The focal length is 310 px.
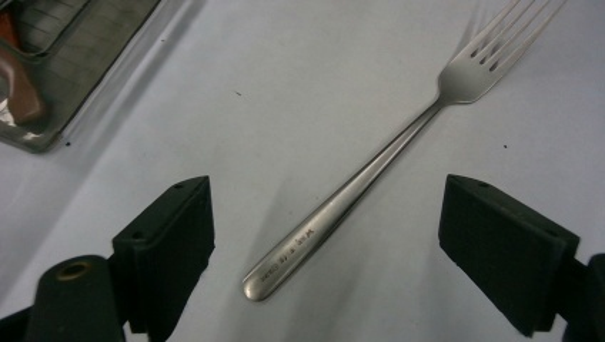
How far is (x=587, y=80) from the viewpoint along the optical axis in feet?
0.517

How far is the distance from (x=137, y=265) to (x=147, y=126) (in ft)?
0.367

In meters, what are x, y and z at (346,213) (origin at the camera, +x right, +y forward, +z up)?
(0.020, 0.140, -0.019)

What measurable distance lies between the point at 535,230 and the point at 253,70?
5.53 inches

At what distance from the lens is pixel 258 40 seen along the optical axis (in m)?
0.169

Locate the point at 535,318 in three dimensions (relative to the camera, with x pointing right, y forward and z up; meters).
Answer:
(0.051, 0.067, -0.032)

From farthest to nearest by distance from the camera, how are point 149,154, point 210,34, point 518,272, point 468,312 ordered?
point 210,34, point 149,154, point 468,312, point 518,272

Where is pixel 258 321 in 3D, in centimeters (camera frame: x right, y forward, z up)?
(-1.8, 12.8, -6.2)

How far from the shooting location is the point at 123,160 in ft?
0.493

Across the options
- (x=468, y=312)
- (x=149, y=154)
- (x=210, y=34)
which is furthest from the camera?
(x=210, y=34)

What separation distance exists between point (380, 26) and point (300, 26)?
0.044 meters

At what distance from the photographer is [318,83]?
16.0 cm

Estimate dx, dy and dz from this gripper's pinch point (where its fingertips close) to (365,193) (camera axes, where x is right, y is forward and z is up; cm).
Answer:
(2.0, 2.9, -0.3)

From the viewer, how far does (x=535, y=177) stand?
143 mm

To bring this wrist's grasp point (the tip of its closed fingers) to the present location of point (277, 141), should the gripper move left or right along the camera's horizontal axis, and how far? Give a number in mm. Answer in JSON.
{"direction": "left", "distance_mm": 22}

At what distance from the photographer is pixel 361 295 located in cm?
13.0

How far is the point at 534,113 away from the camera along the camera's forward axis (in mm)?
153

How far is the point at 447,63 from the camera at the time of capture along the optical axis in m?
0.163

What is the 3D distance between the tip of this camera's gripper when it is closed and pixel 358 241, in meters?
0.036

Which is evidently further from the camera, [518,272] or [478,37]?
[478,37]

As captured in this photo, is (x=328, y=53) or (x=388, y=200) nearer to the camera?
(x=388, y=200)

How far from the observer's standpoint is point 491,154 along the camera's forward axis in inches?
5.78

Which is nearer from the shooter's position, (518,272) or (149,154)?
(518,272)

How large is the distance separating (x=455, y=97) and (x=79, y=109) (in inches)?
7.45

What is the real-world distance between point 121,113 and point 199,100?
0.131 feet

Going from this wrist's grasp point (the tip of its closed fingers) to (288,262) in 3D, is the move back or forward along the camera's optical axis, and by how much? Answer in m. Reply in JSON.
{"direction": "forward", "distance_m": 0.020}

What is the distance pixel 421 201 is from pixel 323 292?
6.0cm
